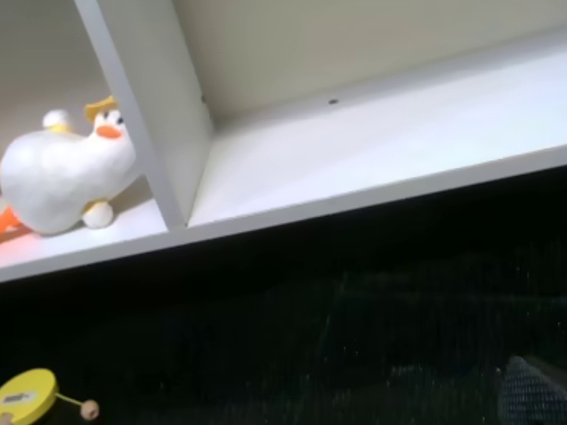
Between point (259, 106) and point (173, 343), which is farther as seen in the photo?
point (259, 106)

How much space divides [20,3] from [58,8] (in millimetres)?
34

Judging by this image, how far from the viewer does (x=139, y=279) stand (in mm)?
440

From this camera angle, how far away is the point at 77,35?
409mm

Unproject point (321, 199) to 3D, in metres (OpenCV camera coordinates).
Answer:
(0.022, -0.008, 0.309)

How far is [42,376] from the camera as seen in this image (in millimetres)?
344

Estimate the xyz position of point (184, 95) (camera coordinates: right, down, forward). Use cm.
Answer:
(-7.9, -9.3, 38.9)

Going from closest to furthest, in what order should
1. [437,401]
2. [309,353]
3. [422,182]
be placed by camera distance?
[437,401] → [422,182] → [309,353]

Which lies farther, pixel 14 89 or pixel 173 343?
pixel 14 89

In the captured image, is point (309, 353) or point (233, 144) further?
point (233, 144)

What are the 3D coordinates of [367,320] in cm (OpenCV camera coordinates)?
(5.3, 7.0, 34.0)

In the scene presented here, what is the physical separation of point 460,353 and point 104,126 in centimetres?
26.3

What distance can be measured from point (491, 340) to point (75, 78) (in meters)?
0.379

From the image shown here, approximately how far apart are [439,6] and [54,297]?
0.431 metres

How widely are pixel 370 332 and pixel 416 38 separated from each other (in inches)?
10.72

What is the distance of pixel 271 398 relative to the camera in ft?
0.990

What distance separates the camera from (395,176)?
31.0 cm

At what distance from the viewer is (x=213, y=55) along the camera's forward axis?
456mm

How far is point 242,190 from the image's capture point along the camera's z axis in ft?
1.123

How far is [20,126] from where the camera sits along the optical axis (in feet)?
1.455

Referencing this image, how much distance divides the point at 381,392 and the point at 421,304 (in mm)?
74

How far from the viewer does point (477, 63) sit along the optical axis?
0.438 meters

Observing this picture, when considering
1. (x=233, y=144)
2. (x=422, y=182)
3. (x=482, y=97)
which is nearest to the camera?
(x=422, y=182)
